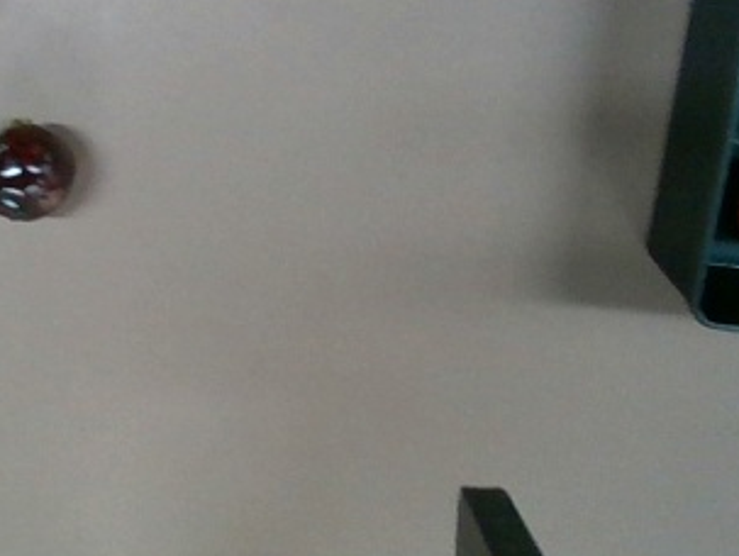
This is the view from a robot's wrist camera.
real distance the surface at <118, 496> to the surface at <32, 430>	3.0 inches
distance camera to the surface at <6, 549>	26.4 inches
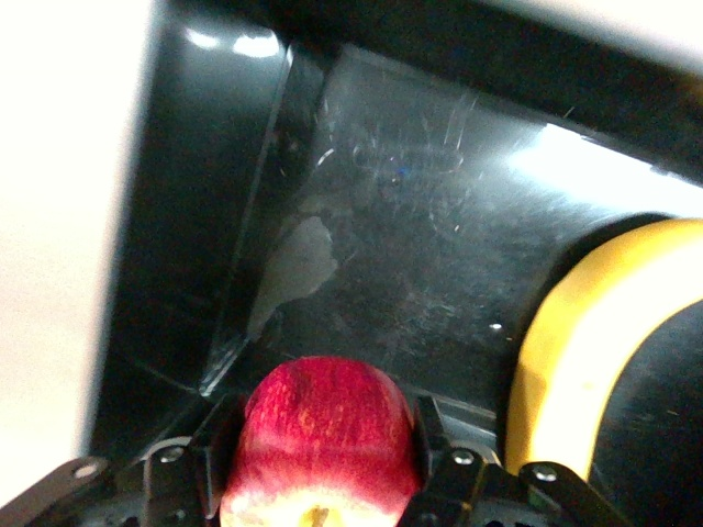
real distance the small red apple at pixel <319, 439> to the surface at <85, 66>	9.2 inches
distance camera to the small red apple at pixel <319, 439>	4.9 inches
